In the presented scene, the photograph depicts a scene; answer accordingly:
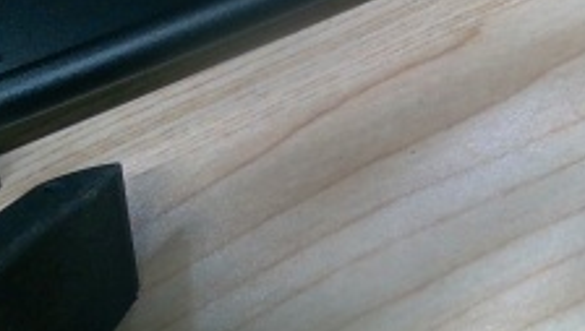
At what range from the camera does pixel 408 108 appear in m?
0.15

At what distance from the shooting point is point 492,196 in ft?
0.46

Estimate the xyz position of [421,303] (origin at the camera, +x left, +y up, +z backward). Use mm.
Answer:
(-31, -33, -133)

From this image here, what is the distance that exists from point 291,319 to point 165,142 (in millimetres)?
59

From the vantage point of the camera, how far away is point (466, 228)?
0.453 ft

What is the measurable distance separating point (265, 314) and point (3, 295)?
77 mm

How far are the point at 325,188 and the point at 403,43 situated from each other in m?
0.05

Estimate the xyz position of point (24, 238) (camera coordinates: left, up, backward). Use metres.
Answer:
(0.032, -0.009, -0.072)

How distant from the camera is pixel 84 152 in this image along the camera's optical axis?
159 millimetres

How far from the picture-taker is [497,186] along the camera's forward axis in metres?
0.14

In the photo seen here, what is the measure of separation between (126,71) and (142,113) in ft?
0.04

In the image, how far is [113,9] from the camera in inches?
6.21

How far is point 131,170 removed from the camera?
0.509 ft

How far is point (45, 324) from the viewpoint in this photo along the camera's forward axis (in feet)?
0.25

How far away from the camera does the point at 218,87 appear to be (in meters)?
0.16

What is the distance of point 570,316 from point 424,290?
0.04 m

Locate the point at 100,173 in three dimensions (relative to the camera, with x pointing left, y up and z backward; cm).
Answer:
(3.0, -0.1, -9.4)

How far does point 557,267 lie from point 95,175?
105mm
